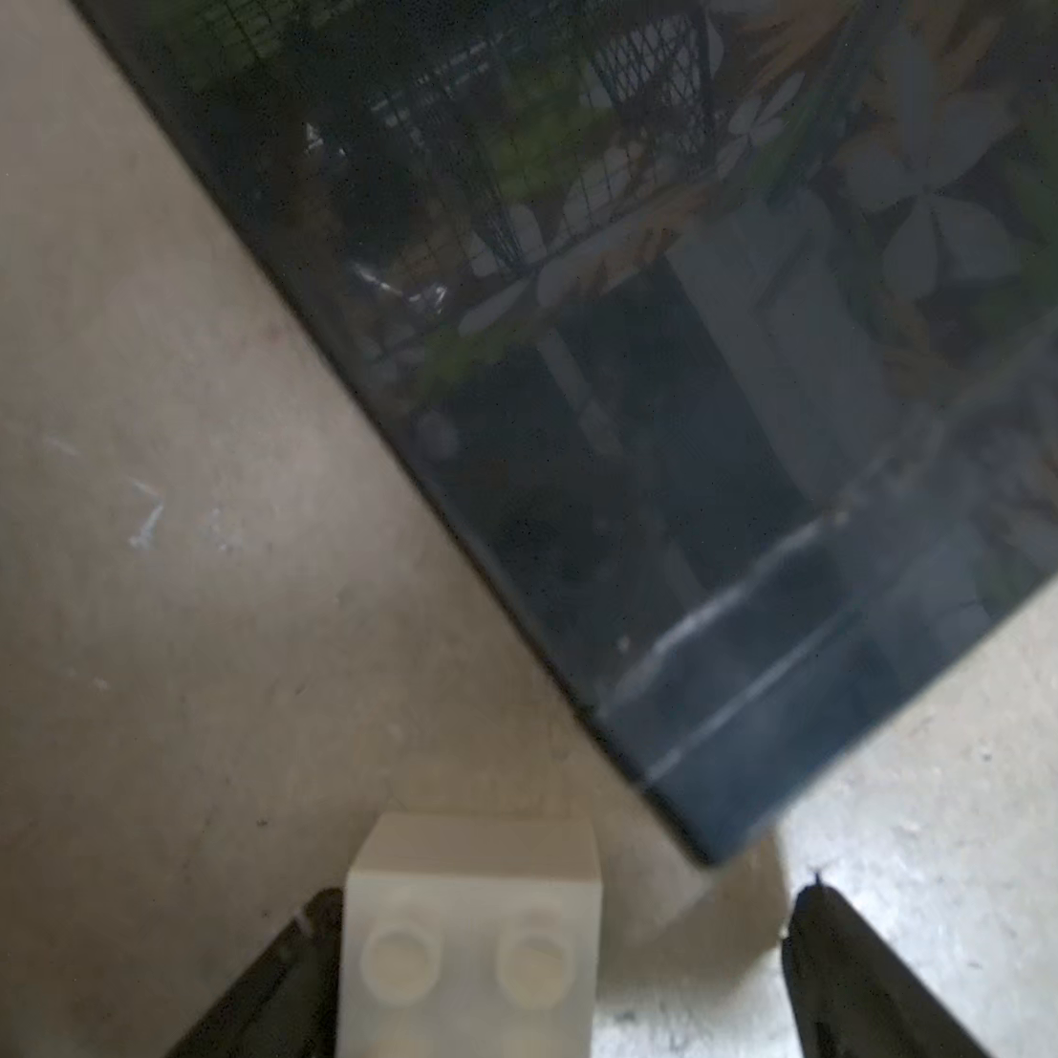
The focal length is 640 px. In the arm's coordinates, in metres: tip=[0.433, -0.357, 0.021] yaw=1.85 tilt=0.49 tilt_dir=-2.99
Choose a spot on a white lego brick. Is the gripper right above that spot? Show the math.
White lego brick: at (468, 973)
Going straight down, the gripper lands at: (586, 926)
Offset right in the picture ≈ -0.016 m
Offset up in the picture ≈ 0.002 m
Picture right, in the arm's axes = (cos(yaw), sin(yaw)) = (cos(1.85), sin(1.85)) = (-0.276, 0.961)
Picture up, in the arm's axes = (-sin(yaw), cos(yaw)) = (-0.961, -0.276)
Move = offset right × picture right + offset up × picture up = -0.016 × (-0.276, 0.961) + 0.002 × (-0.961, -0.276) = (0.002, -0.016) m
Target = tip + move = (0.433, -0.357) + (0.002, -0.016) = (0.435, -0.373) m
Length of the move = √(0.002² + (-0.016)²) = 0.016 m
Lined up (within 0.02 m)? 0.016 < 0.02, so yes
